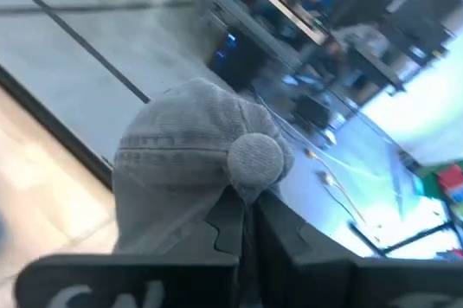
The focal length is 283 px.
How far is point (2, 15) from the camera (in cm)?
185.0
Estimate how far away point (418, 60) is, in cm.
244.1
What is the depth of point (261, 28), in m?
2.653
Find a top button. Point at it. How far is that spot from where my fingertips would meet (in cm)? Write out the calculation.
Where the fingertips would meet: pixel (247, 203), depth ~ 10.9 cm
Top button: pixel (255, 160), depth ~ 9.4 cm
Ahead = object depth - fingertip depth = 9.4 - 10.9 = -1.5 cm
Right of the fingertips ~ 0.2 cm
Down from the fingertips ~ -1.7 cm
Total distance = sqrt(ahead**2 + right**2 + down**2) = sqrt((-1.5)**2 + 0.2**2 + (-1.7)**2) = 2.3 cm
